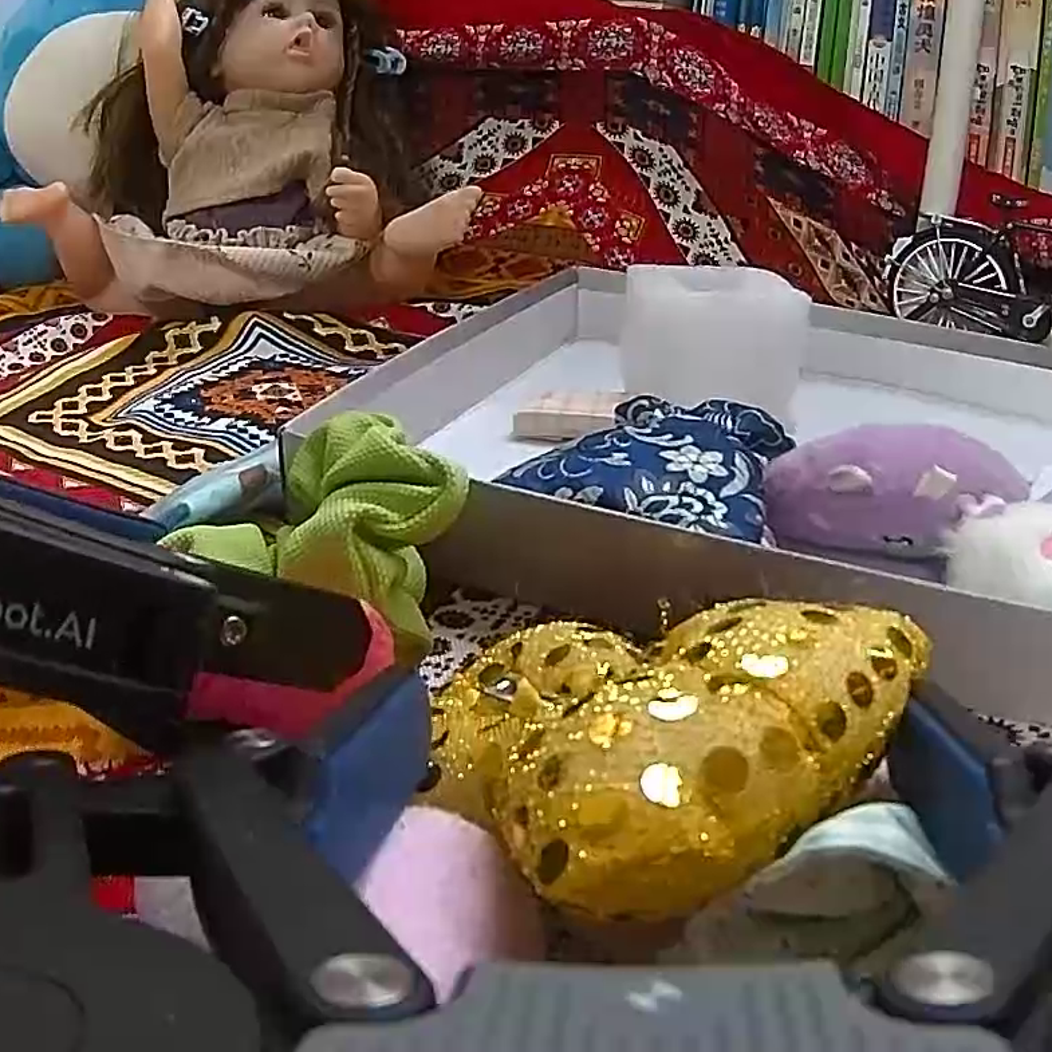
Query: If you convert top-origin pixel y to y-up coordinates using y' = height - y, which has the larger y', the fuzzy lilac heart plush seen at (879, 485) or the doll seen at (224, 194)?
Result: The doll
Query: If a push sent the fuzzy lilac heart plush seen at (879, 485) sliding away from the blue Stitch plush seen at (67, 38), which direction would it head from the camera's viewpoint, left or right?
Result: Right
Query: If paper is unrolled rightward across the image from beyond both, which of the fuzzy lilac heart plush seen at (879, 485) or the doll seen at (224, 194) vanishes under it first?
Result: The doll
